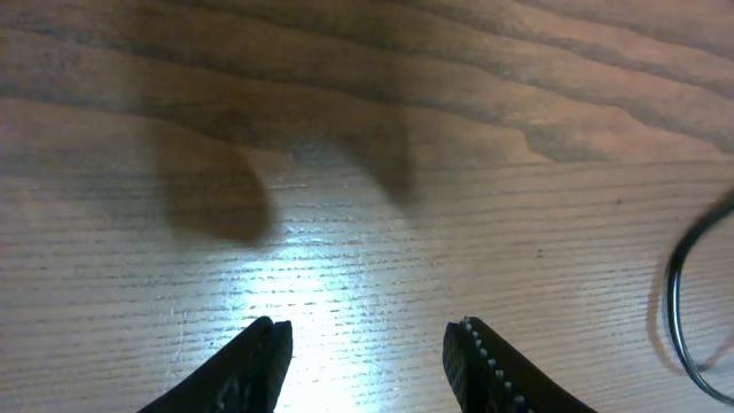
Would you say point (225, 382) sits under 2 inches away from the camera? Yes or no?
No.
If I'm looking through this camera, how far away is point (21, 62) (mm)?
87 millimetres.
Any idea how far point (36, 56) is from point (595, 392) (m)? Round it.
0.25 metres.
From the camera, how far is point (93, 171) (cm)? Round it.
10 centimetres.
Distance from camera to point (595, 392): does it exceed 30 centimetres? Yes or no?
No.
